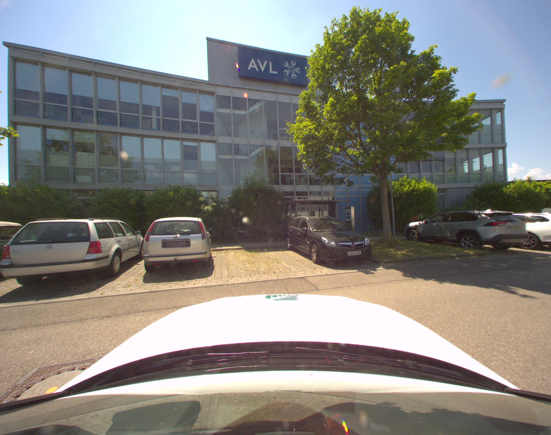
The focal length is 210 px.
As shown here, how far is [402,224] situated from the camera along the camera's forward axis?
46.3ft

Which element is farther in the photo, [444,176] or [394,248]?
[444,176]

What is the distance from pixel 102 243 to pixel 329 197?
51.7 feet

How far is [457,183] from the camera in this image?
1910 centimetres

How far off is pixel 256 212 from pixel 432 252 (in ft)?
26.6

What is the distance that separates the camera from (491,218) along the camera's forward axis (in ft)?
25.9

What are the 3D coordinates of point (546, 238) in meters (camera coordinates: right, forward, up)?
(10.48, 8.08, -0.86)

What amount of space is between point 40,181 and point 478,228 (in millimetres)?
19617

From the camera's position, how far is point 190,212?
10759 mm

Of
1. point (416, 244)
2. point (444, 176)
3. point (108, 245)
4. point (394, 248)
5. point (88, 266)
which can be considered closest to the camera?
point (88, 266)

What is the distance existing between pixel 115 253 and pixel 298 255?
5.71 m

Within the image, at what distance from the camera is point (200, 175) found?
1478 centimetres

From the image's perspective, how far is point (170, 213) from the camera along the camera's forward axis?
10365mm

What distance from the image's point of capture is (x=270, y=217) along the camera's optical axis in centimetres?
1193

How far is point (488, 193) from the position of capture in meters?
16.0

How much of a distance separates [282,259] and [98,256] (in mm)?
4875

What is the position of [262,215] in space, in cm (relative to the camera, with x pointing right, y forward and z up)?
(-100, 1178, 7)

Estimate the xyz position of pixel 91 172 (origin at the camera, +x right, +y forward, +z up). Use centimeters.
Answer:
(-1164, 1280, 268)

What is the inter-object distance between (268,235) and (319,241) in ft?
27.7

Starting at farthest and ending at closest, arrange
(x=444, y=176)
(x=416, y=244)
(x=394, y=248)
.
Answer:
(x=444, y=176), (x=416, y=244), (x=394, y=248)

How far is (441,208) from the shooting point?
1665 centimetres

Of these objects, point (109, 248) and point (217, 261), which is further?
point (217, 261)

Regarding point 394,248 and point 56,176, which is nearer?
point 394,248
